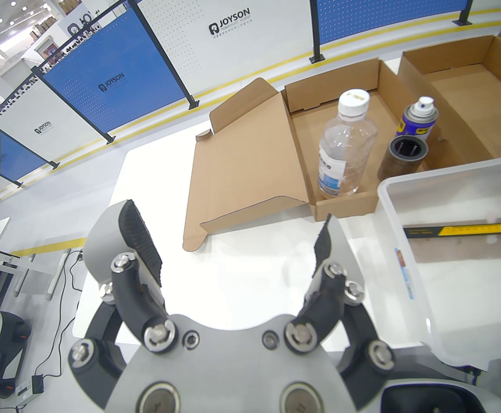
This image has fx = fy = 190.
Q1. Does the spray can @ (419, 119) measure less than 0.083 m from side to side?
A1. Yes

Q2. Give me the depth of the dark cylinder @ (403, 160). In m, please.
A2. 0.257 m

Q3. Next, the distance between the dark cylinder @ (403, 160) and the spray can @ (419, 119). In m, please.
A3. 0.063 m

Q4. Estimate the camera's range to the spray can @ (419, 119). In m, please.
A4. 0.250 m

